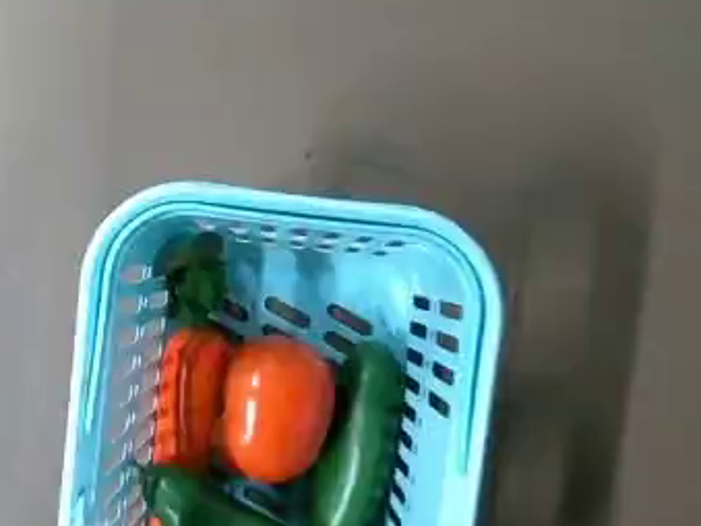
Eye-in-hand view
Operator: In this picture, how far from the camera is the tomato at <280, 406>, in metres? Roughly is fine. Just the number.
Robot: 0.46
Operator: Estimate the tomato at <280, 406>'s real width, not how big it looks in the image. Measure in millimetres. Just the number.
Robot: 66
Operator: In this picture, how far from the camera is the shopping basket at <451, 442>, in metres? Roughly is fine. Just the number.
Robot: 0.40
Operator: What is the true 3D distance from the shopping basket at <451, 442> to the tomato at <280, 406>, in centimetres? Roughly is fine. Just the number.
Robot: 11
